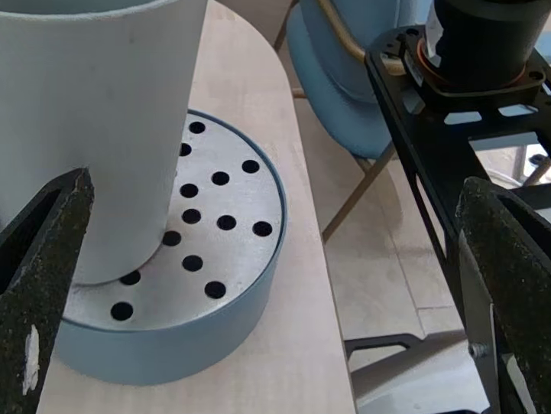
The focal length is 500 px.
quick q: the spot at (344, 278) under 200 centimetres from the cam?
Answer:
Yes
